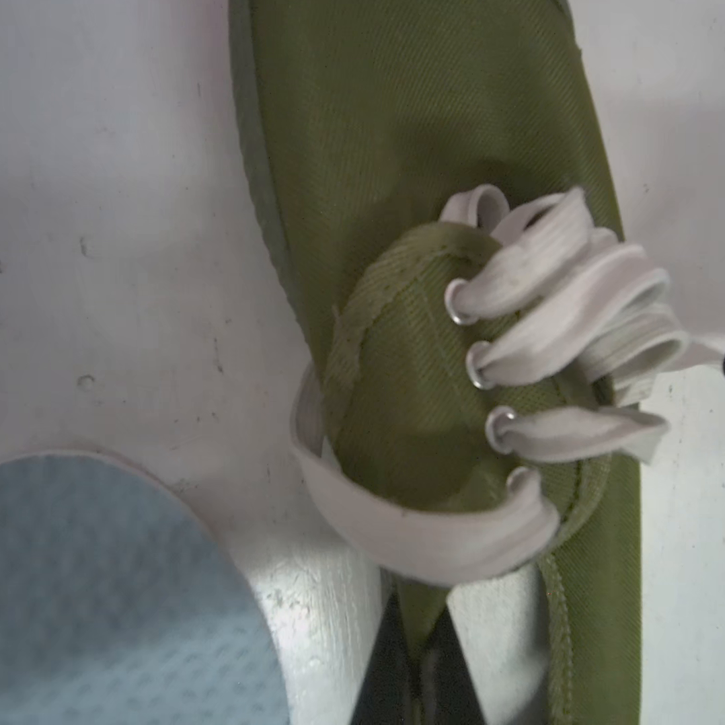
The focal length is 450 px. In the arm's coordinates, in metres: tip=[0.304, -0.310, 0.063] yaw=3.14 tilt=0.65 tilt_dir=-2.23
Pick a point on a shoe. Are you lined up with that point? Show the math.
Shoe: at (404, 128)
Going straight down, the gripper lands at: (318, 526)
Error right in the image ≈ 0.008 m
Error up in the image ≈ 0.096 m
Image right, in the arm's axes = (cos(yaw), sin(yaw)) = (cos(3.14), sin(3.14)) = (-1.000, 0.002)
Image up, in the arm's axes = (-sin(yaw), cos(yaw)) = (-0.002, -1.000)
Move = error right · image right + error up · image up = 0.008 · (-1.000, 0.002) + 0.096 · (-0.002, -1.000) = (-0.008, -0.096) m
Goal = tip + move = (0.304, -0.310) + (-0.008, -0.096) = (0.296, -0.406) m
Distance to move = √((-0.008)² + (-0.096)²) = 0.096 m
Lined up (within 0.02 m)? 0.096 ≥ 0.02, so no
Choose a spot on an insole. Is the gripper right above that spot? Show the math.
Insole: at (58, 602)
Going straight down, the gripper lands at: (318, 526)
Error right in the image ≈ -0.065 m
Error up in the image ≈ -0.008 m
Image right, in the arm's axes = (cos(yaw), sin(yaw)) = (cos(3.14), sin(3.14)) = (-1.000, 0.002)
Image up, in the arm's axes = (-sin(yaw), cos(yaw)) = (-0.002, -1.000)
Move = error right · image right + error up · image up = -0.065 · (-1.000, 0.002) + (-0.008) · (-0.002, -1.000) = (0.065, 0.008) m
Goal = tip + move = (0.304, -0.310) + (0.065, 0.008) = (0.369, -0.302) m
Distance to move = √(0.065² + 0.008²) = 0.065 m
Lined up (within 0.02 m)? 0.065 ≥ 0.02, so no
